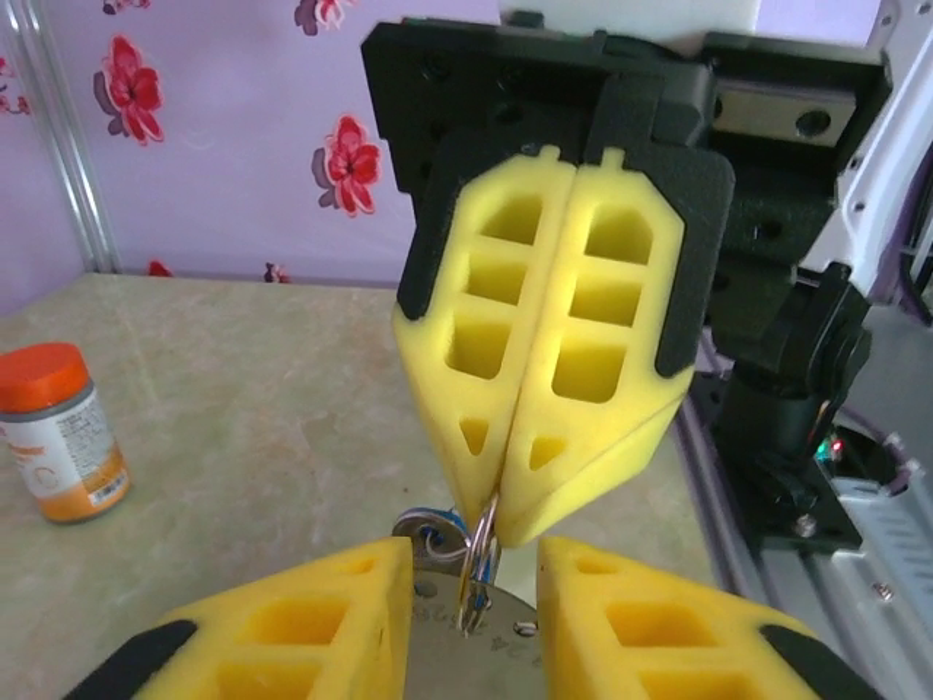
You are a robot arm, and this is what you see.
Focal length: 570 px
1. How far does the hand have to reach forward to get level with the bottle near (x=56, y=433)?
197 mm
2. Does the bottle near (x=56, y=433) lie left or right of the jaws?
Left
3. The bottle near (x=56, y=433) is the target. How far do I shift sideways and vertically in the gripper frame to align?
Left by 249 mm / down by 136 mm
